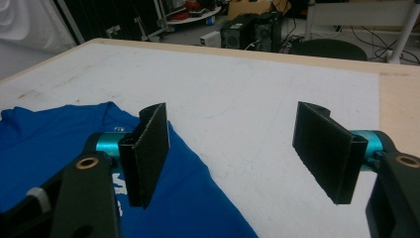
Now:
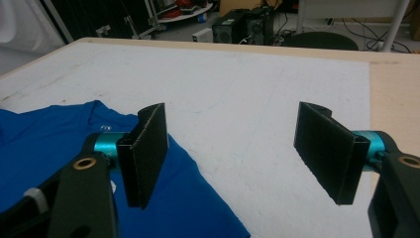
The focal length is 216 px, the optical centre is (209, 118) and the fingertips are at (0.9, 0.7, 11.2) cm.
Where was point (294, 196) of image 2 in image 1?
[303, 204]
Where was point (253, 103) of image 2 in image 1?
[263, 110]
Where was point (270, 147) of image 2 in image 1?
[280, 154]
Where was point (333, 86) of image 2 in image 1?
[342, 97]
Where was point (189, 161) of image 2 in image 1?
[201, 165]
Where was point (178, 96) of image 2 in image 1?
[190, 101]
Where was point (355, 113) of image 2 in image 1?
[364, 124]
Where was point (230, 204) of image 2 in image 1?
[240, 209]
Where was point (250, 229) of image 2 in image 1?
[259, 234]
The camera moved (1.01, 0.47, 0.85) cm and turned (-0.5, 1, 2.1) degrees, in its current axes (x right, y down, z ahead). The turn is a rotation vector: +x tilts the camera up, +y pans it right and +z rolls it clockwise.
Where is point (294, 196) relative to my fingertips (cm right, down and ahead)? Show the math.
Match in image 1: (303, 204)
Lens distortion: small
With the camera's turn undone = (303, 204) rotated by (0.5, -1, -2.1) degrees = (301, 198)
Disparity in x = 301 - 294 = 7 px, too small to triangulate
Estimated depth: about 20.0 cm
Right of the camera = (x - centre x) * depth / focal length = (294 - 209) * 20.0 / 216 = 7.9 cm
Down from the camera = (y - centre y) * depth / focal length = (196 - 118) * 20.0 / 216 = 7.2 cm
From the fingertips = (right, down, depth) - fingertips = (7.9, 7.2, 20.0) - (0.9, 0.7, 11.2) = (7.0, 6.5, 8.8) cm
Between the fingers? no
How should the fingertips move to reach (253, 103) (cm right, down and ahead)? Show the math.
Match in image 1: (263, 110)
Lens distortion: small
With the camera's turn undone = (263, 110) rotated by (0.5, -1, -2.1) degrees = (259, 106)
Disparity in x = 259 - 253 = 6 px, too small to triangulate
Estimated depth: about 31.3 cm
Right of the camera = (x - centre x) * depth / focal length = (253 - 209) * 31.3 / 216 = 6.4 cm
Down from the camera = (y - centre y) * depth / focal length = (103 - 118) * 31.3 / 216 = -2.2 cm
From the fingertips = (right, down, depth) - fingertips = (6.4, -2.2, 31.3) - (0.9, 0.7, 11.2) = (5.5, -2.9, 20.1) cm
Between the fingers? no
